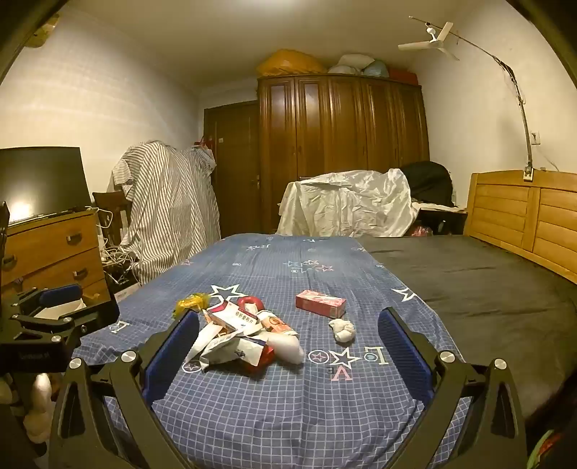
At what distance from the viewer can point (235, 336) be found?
1.165ft

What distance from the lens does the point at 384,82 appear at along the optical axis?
5.954 ft

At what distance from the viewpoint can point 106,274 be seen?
37.90 inches

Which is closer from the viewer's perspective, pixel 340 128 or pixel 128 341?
pixel 128 341

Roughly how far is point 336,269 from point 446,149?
185.8cm

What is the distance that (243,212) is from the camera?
281.1 cm

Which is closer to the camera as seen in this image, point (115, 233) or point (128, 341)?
point (128, 341)

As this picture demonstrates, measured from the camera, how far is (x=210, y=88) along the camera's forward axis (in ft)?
7.855

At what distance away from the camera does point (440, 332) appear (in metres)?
0.414

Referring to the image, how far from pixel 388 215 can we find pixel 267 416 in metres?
1.662

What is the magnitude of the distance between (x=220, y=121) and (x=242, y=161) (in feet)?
2.280

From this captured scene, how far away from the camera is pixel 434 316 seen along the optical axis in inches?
18.94

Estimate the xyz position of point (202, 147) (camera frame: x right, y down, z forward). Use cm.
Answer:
(-106.1, -123.8, 241.2)

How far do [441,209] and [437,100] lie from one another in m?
1.298

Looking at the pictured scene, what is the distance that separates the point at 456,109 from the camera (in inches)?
50.33

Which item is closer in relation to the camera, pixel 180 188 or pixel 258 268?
pixel 258 268

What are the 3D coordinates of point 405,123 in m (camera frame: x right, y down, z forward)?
(1.279, -1.356, 1.925)

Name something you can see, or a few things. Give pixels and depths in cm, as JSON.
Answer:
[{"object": "dark sheet", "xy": [469, 281], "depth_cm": 64.4}]
